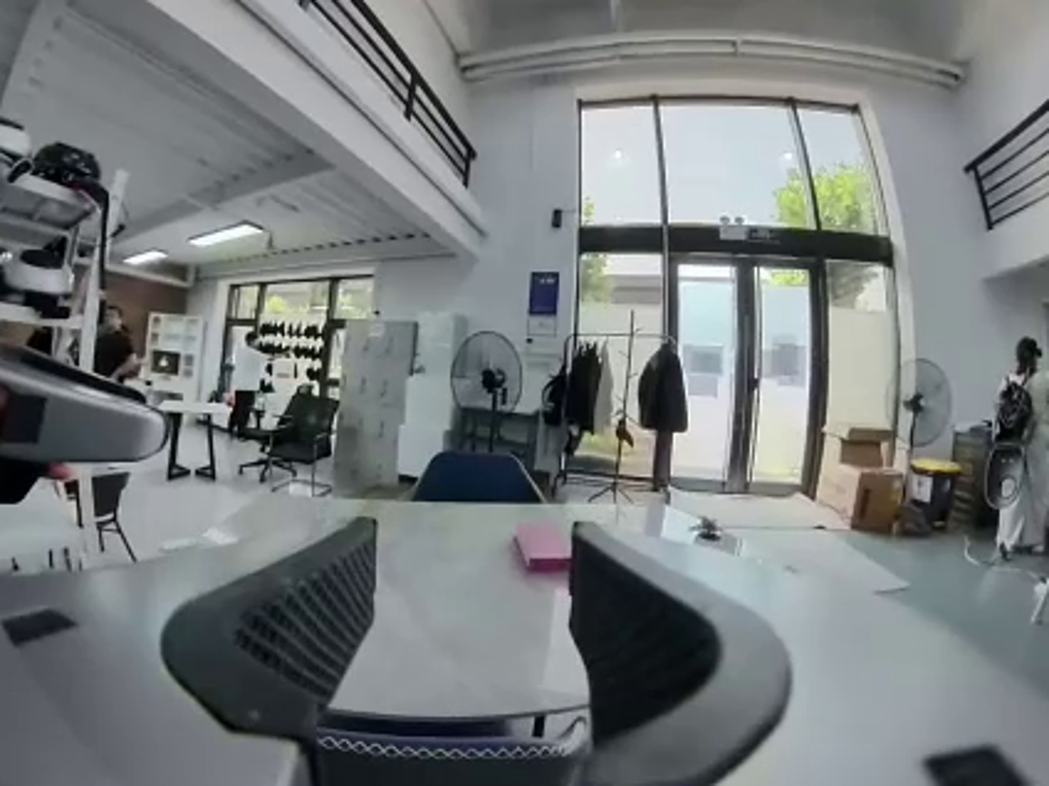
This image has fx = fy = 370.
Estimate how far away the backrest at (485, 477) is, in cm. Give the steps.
Physical span ≈ 35.1 cm
Edges: (422, 475), (531, 480)
Span in the image = √((531 − 422)² + (480 − 475)²) = 109 px
Distance = focal length × physical span / span in the image = 370 × 35.1 / 109 = 119.1 cm
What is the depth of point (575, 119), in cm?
389.3
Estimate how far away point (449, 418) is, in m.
3.58
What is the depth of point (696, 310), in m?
3.53
